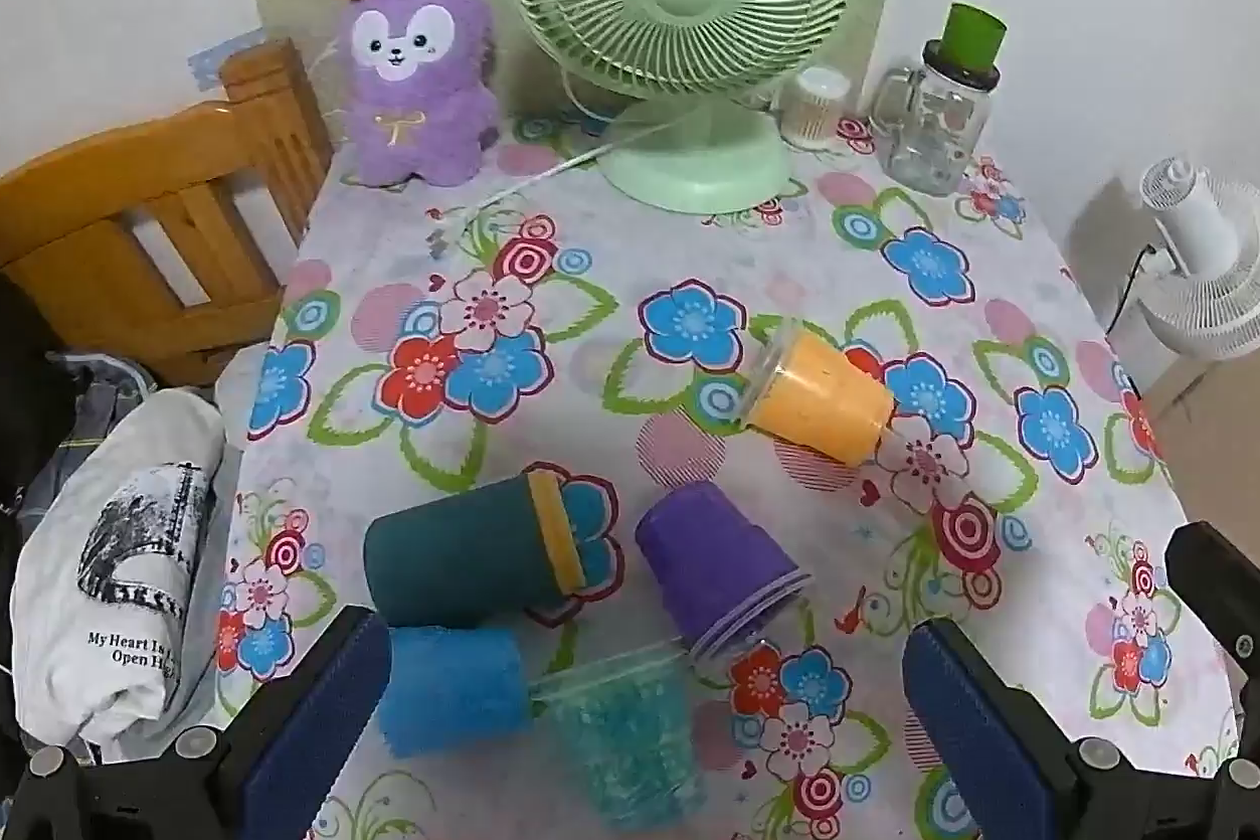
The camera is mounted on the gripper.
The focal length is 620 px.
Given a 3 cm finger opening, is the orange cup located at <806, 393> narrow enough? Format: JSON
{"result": false}

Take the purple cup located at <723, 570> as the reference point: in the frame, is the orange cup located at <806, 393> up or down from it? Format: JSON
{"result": "up"}

